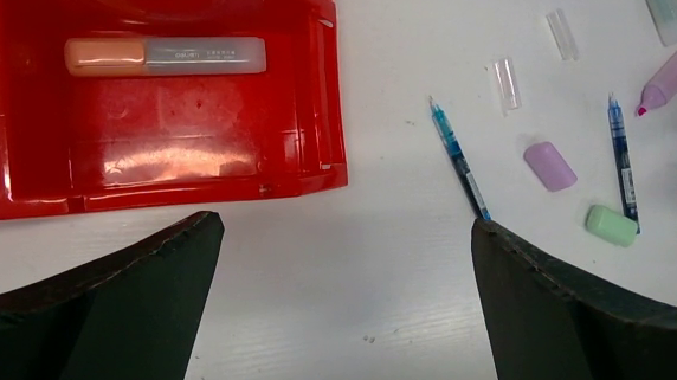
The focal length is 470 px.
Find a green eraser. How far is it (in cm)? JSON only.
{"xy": [613, 227], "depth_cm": 37.7}
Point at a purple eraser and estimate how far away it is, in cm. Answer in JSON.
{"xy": [542, 156], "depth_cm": 36.0}
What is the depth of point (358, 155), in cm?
33.4
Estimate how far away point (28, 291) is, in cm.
8.3
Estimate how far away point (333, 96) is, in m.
0.29
